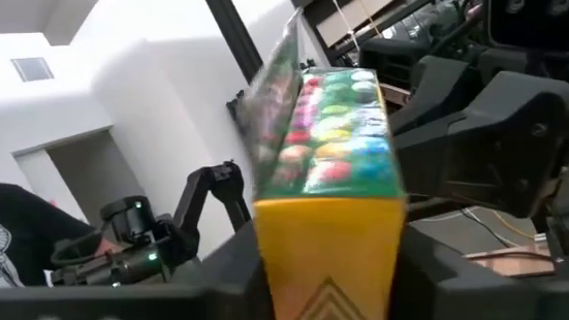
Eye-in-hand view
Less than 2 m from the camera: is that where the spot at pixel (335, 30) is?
No
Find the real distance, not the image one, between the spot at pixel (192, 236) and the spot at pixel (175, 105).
2.26 m
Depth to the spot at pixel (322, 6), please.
3.56 m
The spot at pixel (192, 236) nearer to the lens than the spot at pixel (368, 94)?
No
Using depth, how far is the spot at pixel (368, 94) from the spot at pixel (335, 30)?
3.79 m
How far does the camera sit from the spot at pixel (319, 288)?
0.07 m
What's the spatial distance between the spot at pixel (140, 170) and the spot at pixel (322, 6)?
2.49 m
